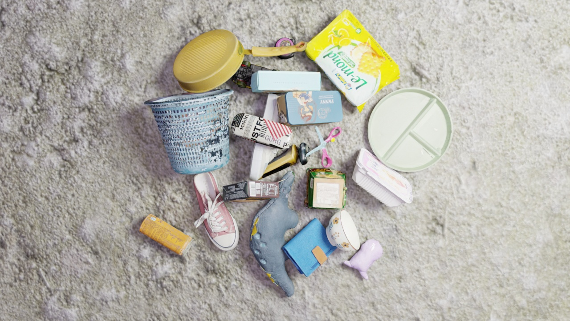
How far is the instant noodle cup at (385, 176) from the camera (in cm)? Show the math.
Edge pixels: (356, 161), (411, 202)
Real size ≈ 18.3 cm
Size in pixels = √((411 − 356)² + (202 − 161)²) = 69 px
Focal length ≈ 410 px
Depth = focal length × real size ÷ size in pixels = 410 × 18.3 ÷ 69 = 108.7 cm
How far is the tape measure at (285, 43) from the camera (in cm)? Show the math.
Edge pixels: (284, 37), (284, 59)
Real size ≈ 6.1 cm
Size in pixels = 59 − 37 = 22 px
Depth = focal length × real size ÷ size in pixels = 410 × 6.1 ÷ 22 = 113.7 cm
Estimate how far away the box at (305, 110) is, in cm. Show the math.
Edge pixels: (278, 110), (341, 105)
Real size ≈ 17.0 cm
Size in pixels = √((341 − 278)² + (110 − 105)²) = 63 px
Depth = focal length × real size ÷ size in pixels = 410 × 17.0 ÷ 63 = 110.6 cm
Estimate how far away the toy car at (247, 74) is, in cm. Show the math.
Edge pixels: (231, 79), (276, 69)
Real size ≈ 12.6 cm
Size in pixels = √((276 − 231)² + (79 − 69)²) = 46 px
Depth = focal length × real size ÷ size in pixels = 410 × 12.6 ÷ 46 = 112.3 cm
